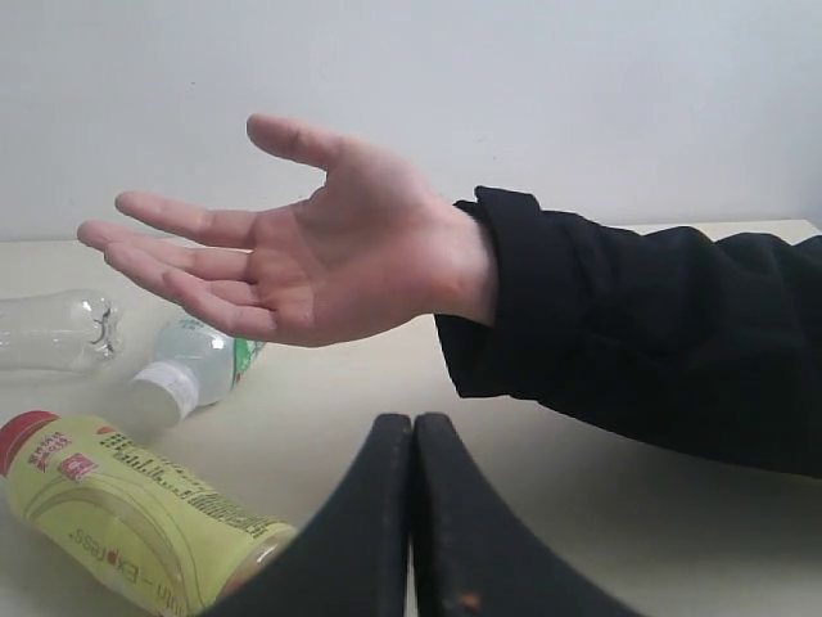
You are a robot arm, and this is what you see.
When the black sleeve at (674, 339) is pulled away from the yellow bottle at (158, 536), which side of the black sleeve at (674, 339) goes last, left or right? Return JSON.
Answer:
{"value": "left"}
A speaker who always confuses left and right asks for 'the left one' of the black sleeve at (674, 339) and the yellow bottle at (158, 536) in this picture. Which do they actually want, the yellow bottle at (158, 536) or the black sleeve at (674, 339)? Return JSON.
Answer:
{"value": "the black sleeve"}
